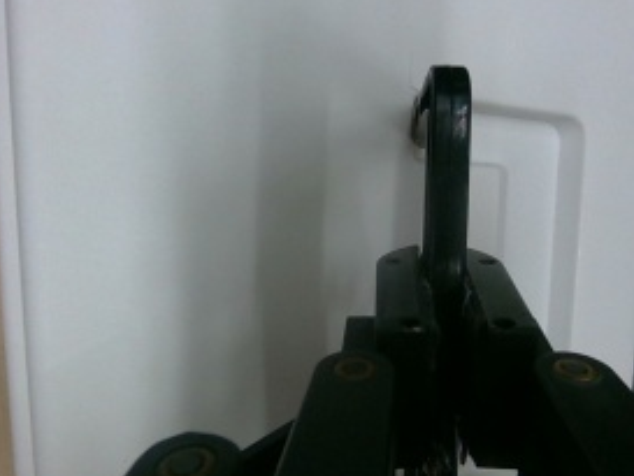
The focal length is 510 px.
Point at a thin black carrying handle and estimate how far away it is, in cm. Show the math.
Position in the image: (444, 94)
Endpoints: (441, 68), (441, 296)
Size in pixels = 296 - 68 = 228 px
Real size ~ 4.0 cm
Depth = focal length * real size / size in pixels = 510 * 4.0 / 228 = 8.9 cm
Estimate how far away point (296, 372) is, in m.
0.176
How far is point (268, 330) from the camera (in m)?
0.171
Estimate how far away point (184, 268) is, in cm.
15.8
